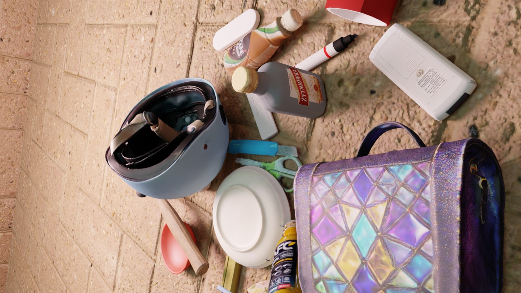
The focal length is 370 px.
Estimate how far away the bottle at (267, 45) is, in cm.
65.6
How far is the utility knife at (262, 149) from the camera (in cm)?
68.1
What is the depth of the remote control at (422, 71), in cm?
47.0
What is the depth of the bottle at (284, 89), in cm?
54.7
